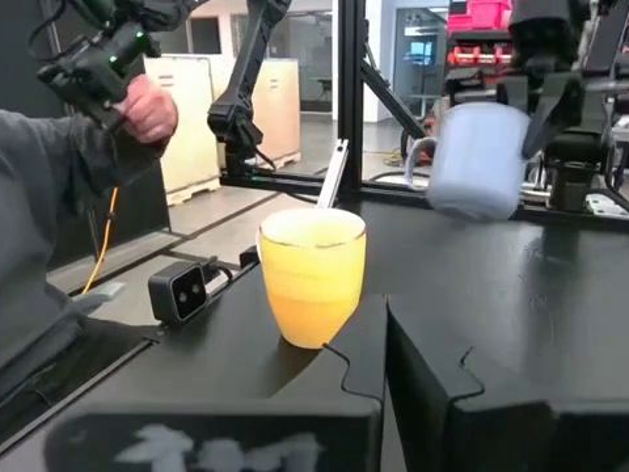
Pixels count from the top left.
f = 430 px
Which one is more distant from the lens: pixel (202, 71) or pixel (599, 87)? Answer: pixel (202, 71)
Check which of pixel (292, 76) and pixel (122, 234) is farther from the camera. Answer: pixel (292, 76)
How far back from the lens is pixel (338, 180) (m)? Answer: 0.70
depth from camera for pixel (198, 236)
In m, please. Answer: 2.85
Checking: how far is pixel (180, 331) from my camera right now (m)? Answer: 0.39
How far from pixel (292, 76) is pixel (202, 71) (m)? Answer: 0.75
